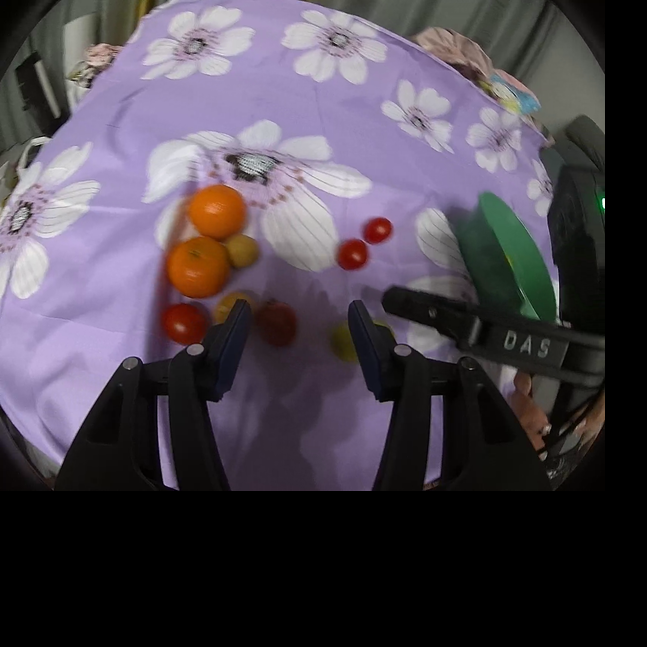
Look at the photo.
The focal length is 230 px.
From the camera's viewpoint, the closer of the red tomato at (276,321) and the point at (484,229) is the red tomato at (276,321).
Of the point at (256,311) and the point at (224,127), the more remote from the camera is the point at (224,127).
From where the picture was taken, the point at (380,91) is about 17.6 inches away.
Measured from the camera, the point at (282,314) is 5.6 inches away.
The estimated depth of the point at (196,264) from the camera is 5.2 inches.
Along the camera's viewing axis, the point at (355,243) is 7.5 inches out.
